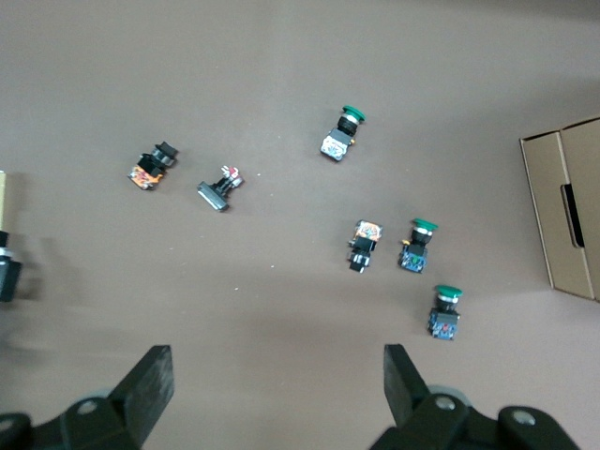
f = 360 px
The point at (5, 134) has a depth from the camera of fifty-seven centimetres.
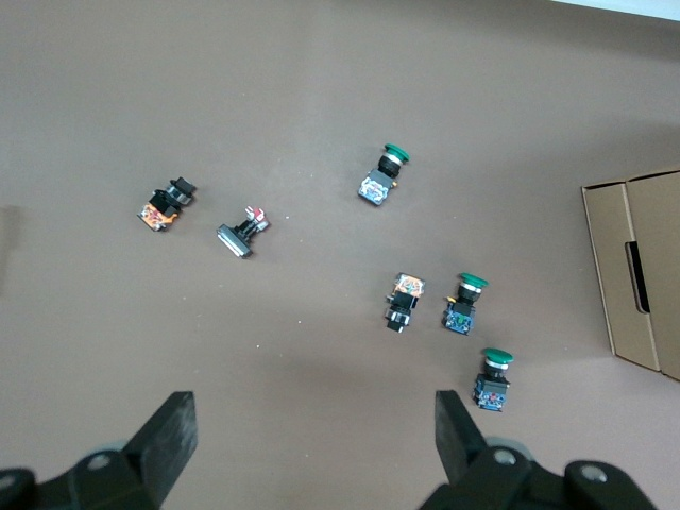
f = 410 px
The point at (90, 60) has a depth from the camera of fifty-five centimetres.
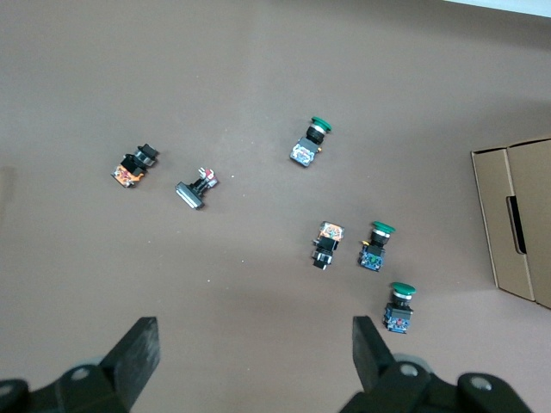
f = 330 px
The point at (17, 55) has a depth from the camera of fifty-five centimetres.
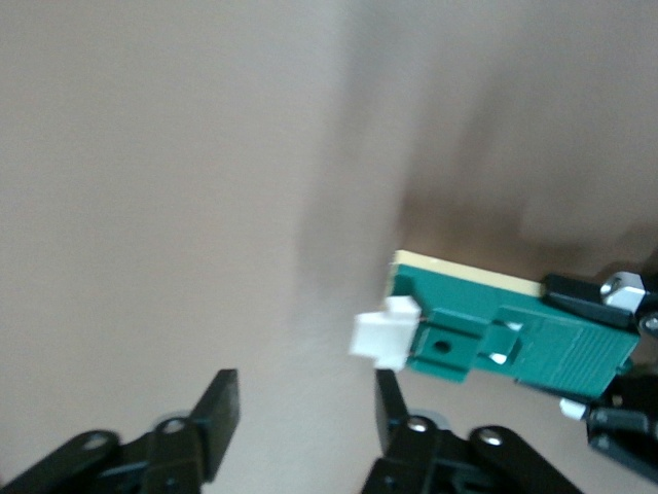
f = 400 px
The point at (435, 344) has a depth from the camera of nineteen centimetres.
